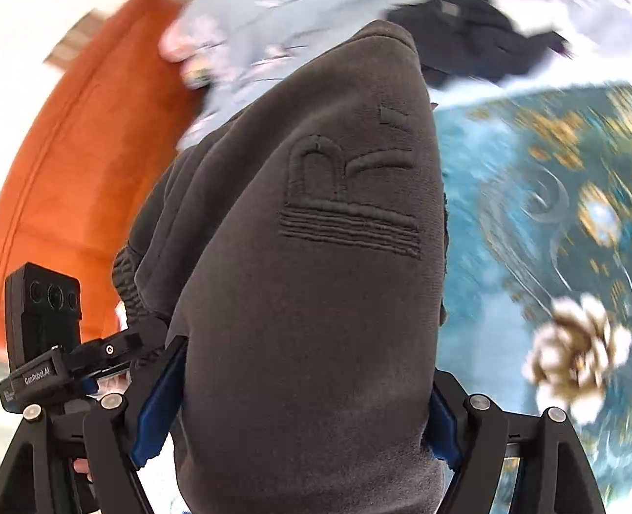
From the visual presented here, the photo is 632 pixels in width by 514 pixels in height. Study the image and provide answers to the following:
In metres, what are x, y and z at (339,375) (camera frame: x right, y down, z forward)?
(0.007, 0.035, 0.083)

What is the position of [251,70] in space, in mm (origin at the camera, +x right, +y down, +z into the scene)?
(-194, -594, 804)

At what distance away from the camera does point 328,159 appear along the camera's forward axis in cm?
9.1

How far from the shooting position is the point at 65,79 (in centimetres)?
66.1

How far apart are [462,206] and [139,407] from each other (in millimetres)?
476

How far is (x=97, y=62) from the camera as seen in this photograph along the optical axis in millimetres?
753

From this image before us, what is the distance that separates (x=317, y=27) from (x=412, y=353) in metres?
0.925

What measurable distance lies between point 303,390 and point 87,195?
42.71 inches

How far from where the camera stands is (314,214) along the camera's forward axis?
0.297 ft

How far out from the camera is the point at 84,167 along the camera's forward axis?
2.561 feet

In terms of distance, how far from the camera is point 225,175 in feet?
0.386

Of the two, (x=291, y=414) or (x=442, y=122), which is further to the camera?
(x=442, y=122)

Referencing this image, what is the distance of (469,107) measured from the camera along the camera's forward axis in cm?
45.7

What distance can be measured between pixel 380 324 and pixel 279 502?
0.234ft

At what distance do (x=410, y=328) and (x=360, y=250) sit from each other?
0.029 meters

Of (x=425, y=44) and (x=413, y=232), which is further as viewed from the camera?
(x=425, y=44)

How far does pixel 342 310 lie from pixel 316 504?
0.069 m

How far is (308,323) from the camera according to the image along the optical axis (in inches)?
3.40

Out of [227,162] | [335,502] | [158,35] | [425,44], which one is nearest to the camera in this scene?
[335,502]

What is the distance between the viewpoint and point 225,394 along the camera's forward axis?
0.276ft

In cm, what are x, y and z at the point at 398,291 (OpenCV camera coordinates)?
(2.5, 1.0, 8.8)

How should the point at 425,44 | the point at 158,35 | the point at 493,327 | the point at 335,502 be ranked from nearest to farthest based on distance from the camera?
1. the point at 335,502
2. the point at 493,327
3. the point at 425,44
4. the point at 158,35

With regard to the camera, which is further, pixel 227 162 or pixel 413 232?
pixel 227 162
